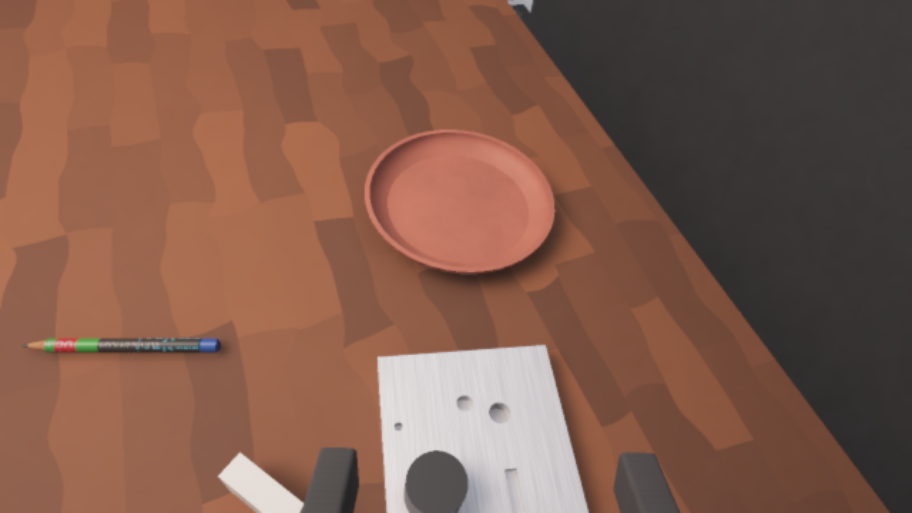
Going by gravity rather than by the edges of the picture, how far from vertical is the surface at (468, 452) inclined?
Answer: 90 degrees
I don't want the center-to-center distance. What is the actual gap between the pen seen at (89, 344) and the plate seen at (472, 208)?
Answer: 11.5 cm
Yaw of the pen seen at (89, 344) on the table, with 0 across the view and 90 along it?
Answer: 4 degrees
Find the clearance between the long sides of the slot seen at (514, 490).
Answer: 0.7 cm
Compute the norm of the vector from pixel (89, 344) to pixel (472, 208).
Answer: 24.8 cm
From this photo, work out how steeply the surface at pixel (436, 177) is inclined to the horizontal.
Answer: 0 degrees
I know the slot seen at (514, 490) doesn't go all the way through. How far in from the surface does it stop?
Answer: 0.4 cm
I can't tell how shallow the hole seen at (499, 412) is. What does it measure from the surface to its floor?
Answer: 0.9 cm
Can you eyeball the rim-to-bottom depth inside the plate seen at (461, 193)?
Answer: 1.2 cm
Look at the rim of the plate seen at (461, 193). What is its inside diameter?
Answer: 12.8 cm
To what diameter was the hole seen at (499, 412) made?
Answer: 1.2 cm
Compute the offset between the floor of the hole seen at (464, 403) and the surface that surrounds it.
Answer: 0.6 cm
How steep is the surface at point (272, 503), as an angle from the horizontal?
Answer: 0 degrees
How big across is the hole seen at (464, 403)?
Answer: 0.9 cm
